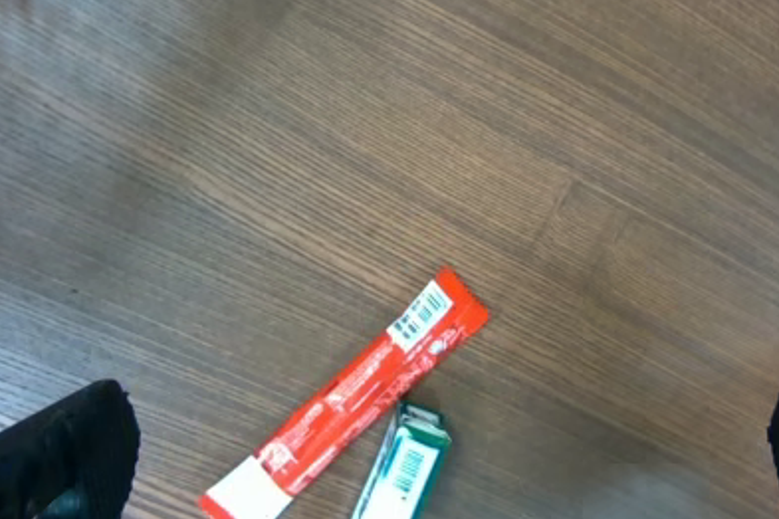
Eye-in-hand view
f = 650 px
Q: quick check: the green packet left or right of the tool tip
A) right B) left
A: B
Q: How much does the wrist need to advance for the fingertips to be even with the orange-red tissue pack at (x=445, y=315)?
A) 0.186 m B) 0.329 m C) 0.582 m D) 0.105 m
A: A
Q: How far is the orange-red tissue pack laterally from where the fingertips are?
A: left by 0.006 m
Q: What is the vertical displacement of the green packet from the gripper axis in the gripper's own frame?
A) up by 0.152 m B) down by 0.152 m
A: B
Q: How far past the fingertips, in the pointing direction, is the green packet?
A) 0.069 m B) 0.133 m C) 0.504 m D) 0.259 m
A: B
